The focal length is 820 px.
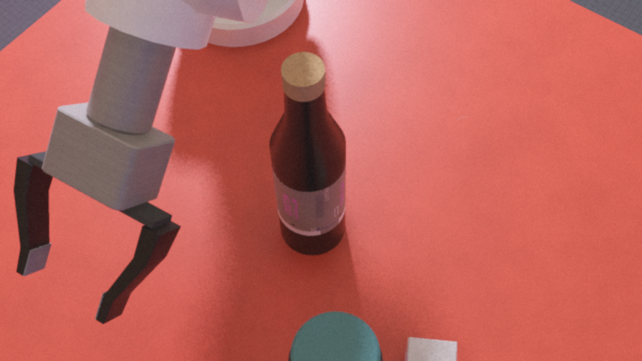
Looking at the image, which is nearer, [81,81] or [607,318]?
[607,318]

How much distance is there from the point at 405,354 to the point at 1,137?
17.79 inches

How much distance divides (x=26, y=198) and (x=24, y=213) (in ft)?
0.040

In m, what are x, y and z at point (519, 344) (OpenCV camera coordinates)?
(0.169, 0.139, 0.695)

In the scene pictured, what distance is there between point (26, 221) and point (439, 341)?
0.333 meters

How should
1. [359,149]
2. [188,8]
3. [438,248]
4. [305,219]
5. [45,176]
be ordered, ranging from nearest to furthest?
1. [188,8]
2. [45,176]
3. [305,219]
4. [438,248]
5. [359,149]

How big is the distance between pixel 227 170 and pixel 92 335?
0.197 m

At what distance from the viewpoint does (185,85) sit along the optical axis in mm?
843

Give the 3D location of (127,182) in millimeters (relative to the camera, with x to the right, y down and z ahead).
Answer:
(-131, 1, 555)

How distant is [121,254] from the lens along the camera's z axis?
746mm

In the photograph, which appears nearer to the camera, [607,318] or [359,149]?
[607,318]

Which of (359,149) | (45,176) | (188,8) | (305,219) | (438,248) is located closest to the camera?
(188,8)

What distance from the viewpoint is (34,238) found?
0.618 metres

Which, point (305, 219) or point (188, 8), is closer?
point (188, 8)

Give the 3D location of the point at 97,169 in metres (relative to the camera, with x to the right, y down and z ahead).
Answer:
(-0.153, -0.008, 0.559)

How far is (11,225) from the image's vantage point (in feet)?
2.503

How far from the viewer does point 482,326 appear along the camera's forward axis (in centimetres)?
70.3

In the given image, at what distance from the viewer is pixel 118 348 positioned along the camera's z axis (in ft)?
2.297

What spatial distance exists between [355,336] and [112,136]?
0.699 feet

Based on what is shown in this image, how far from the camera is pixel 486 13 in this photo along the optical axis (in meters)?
0.885

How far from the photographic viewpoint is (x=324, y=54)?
860mm

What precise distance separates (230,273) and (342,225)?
110 mm

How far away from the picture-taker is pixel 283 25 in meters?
0.865
